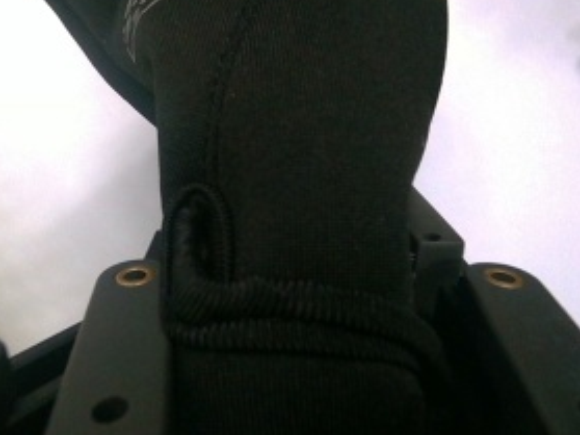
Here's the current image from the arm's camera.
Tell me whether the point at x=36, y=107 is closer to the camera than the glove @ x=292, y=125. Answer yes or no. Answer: No
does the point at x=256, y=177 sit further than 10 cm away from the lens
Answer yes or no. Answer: No
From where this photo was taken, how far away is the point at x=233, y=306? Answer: 6.4 cm
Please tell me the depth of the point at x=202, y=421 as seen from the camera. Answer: 6.2 cm
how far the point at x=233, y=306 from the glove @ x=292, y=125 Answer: 2.8 cm
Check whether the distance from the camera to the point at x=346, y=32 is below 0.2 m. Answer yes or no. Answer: Yes
